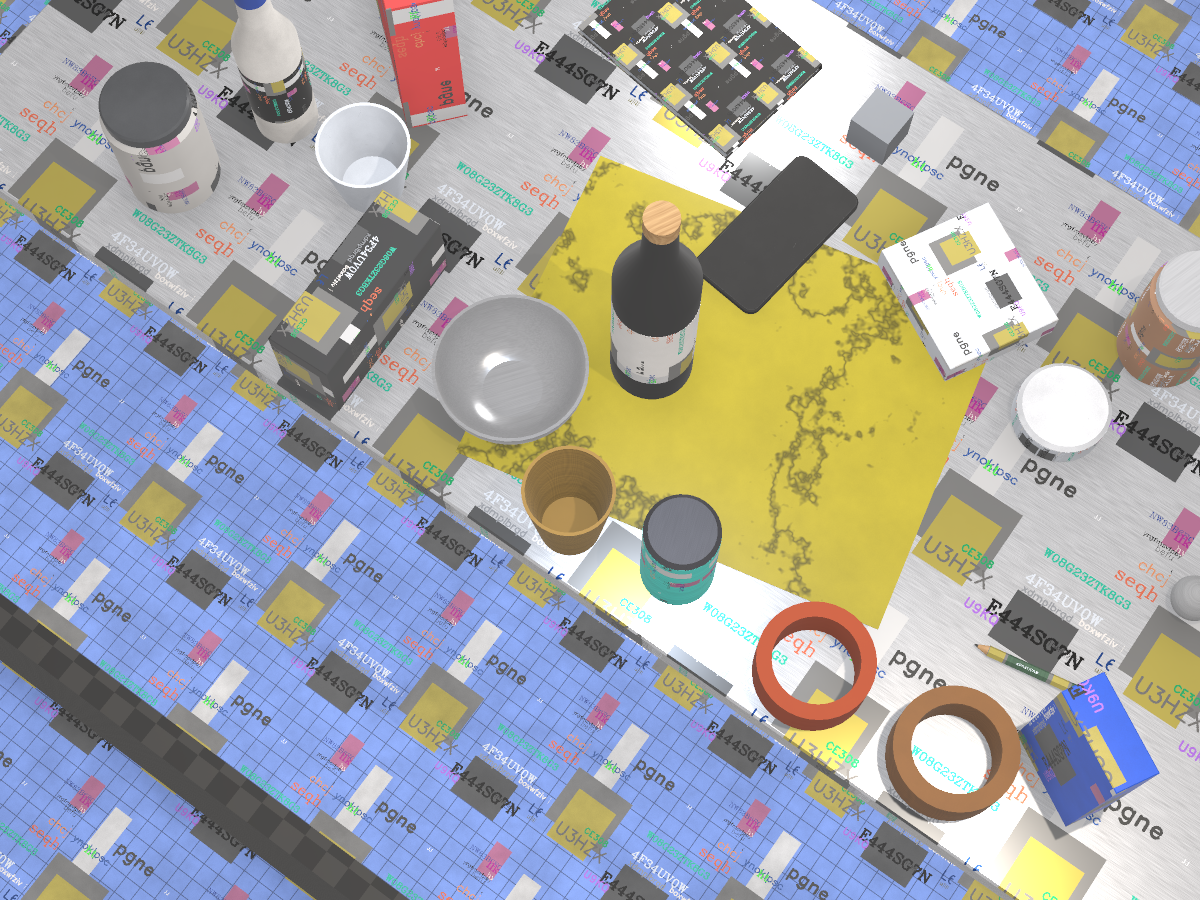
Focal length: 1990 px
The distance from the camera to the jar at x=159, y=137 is 5.7 ft.
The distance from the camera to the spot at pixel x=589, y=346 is 6.0 ft.
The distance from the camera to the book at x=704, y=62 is 6.3 ft.
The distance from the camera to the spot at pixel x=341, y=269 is 5.8 ft.
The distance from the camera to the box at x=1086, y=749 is 5.1 ft.
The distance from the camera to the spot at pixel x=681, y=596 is 5.6 ft.
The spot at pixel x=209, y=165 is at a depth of 6.0 ft.
